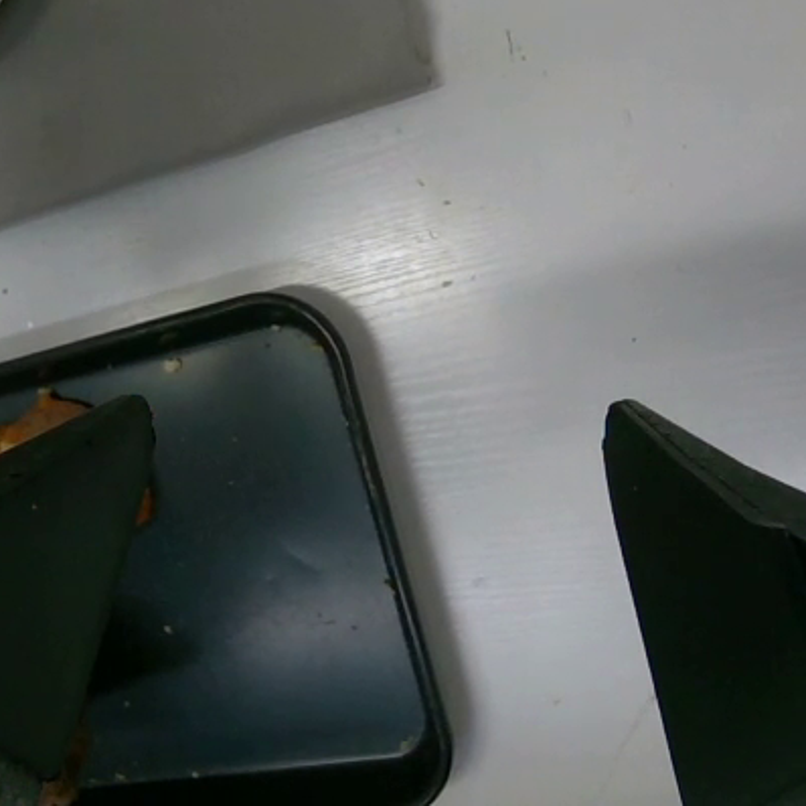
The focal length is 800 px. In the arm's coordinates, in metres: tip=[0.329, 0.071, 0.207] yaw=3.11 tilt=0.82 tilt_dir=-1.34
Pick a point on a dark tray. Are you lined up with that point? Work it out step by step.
Dark tray: pixel (262, 669)
Going straight down, the gripper lands at: (518, 324)
Offset right in the picture ≈ -0.121 m
Offset up in the picture ≈ -0.168 m
Picture right, in the arm's axes = (cos(yaw), sin(yaw)) = (cos(3.11), sin(3.11)) = (-1.000, 0.032)
Picture up, in the arm's axes = (-sin(yaw), cos(yaw)) = (-0.032, -1.000)
Move = offset right × picture right + offset up × picture up = -0.121 × (-1.000, 0.032) + (-0.168) × (-0.032, -1.000) = (0.126, 0.164) m
New position = tip + move = (0.329, 0.071) + (0.126, 0.164) = (0.455, 0.235) m
Length of the move = √(0.126² + 0.164²) = 0.207 m
Lined up (within 0.02 m)? 0.207 ≥ 0.02, so no
